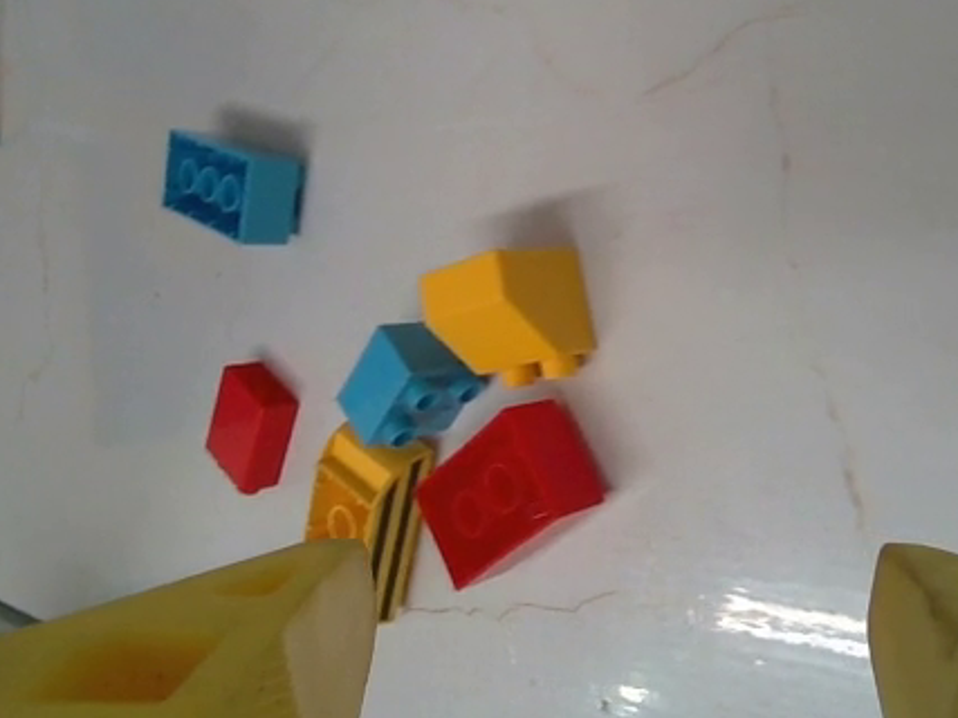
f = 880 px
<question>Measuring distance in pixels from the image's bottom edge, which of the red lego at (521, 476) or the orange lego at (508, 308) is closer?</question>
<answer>the red lego</answer>
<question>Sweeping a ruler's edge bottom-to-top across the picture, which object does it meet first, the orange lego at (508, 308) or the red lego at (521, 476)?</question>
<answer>the red lego</answer>
